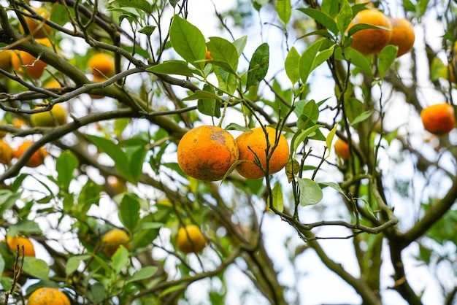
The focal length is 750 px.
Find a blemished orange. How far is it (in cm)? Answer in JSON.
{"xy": [206, 152], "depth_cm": 82.6}
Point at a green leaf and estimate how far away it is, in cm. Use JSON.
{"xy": [187, 41], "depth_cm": 82.3}
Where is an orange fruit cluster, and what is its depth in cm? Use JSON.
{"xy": [227, 150], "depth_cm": 83.6}
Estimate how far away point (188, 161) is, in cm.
83.9
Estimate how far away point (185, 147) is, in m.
0.842
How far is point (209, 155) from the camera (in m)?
0.826
